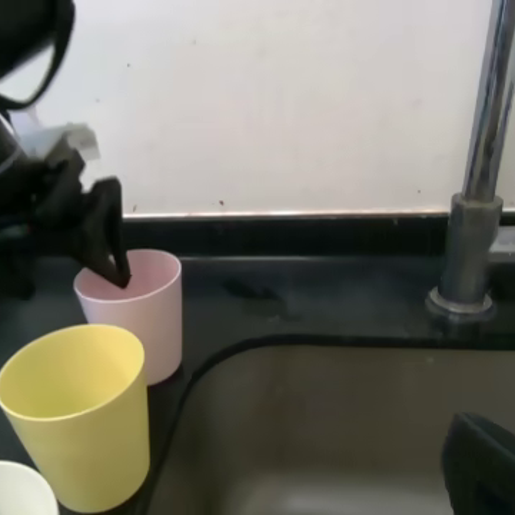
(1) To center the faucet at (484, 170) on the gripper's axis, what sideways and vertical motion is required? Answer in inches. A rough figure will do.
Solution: 7 inches right / 1 inch down.
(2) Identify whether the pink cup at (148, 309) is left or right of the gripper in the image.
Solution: Left.
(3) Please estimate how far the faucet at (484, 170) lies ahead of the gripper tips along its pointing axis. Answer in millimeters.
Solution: About 266 millimeters.
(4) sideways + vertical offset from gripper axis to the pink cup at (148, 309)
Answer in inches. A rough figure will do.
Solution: 2 inches left / 4 inches down.
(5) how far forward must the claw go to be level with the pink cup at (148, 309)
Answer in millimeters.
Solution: About 185 millimeters.
